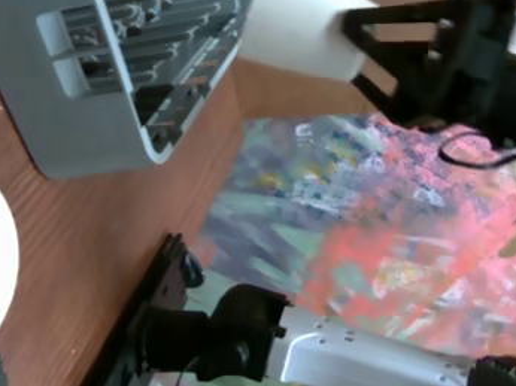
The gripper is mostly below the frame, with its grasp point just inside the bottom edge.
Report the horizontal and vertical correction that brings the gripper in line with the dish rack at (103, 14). I'd say 8.9 centimetres to the left and 4.4 centimetres up.
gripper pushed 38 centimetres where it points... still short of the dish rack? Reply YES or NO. NO
